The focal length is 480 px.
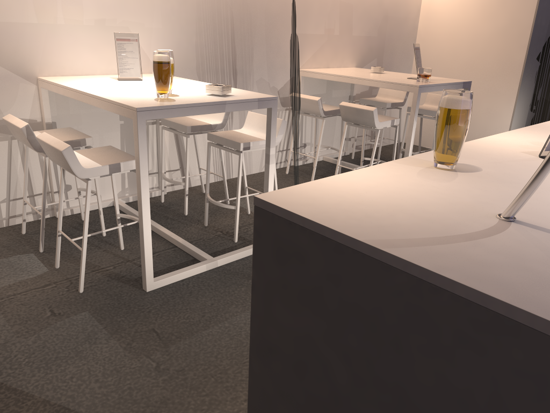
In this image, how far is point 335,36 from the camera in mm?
5470

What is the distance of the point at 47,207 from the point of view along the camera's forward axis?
3789 millimetres

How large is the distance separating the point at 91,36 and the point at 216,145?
129 centimetres

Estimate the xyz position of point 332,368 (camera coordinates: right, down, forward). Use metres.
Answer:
(0.14, 0.39, 1.15)

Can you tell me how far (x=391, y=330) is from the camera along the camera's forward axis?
0.99 meters

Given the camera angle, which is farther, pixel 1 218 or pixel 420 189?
pixel 1 218

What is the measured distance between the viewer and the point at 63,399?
201 centimetres

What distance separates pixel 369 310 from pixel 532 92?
611 cm

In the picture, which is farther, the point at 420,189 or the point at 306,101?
the point at 306,101

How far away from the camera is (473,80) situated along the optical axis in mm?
6115

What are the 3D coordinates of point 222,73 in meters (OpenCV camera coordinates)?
(-0.51, -1.26, 4.55)

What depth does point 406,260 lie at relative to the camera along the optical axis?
0.93 meters

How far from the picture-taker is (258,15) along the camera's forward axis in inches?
183

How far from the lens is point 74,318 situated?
2.56m

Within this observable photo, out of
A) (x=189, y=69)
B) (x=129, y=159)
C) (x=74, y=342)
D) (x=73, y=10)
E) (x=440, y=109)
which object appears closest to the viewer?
(x=440, y=109)

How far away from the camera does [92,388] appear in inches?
81.8

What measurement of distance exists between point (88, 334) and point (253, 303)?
1.47m

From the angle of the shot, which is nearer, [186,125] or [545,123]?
[545,123]

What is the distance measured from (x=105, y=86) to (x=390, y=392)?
2.82 m

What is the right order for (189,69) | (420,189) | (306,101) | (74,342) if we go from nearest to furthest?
(420,189), (74,342), (189,69), (306,101)

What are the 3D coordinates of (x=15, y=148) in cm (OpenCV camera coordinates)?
(-191, -43, 350)

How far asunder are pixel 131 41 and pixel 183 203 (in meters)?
1.42

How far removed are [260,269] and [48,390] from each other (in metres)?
1.37
